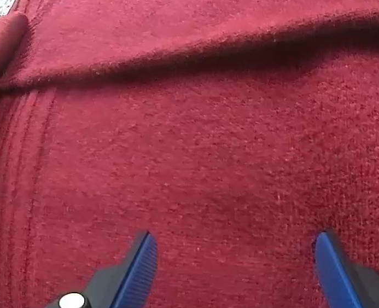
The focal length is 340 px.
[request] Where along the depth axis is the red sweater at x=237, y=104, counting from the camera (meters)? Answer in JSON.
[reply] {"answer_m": 0.148}
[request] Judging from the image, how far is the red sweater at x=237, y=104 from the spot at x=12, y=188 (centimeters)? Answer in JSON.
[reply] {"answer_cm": 17.4}
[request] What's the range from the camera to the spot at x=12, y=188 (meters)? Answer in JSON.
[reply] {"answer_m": 0.221}
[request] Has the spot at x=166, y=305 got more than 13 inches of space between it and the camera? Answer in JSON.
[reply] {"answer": false}
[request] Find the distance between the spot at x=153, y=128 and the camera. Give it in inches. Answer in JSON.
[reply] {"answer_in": 6.7}
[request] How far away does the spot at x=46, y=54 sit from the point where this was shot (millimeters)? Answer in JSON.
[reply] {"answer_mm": 256}
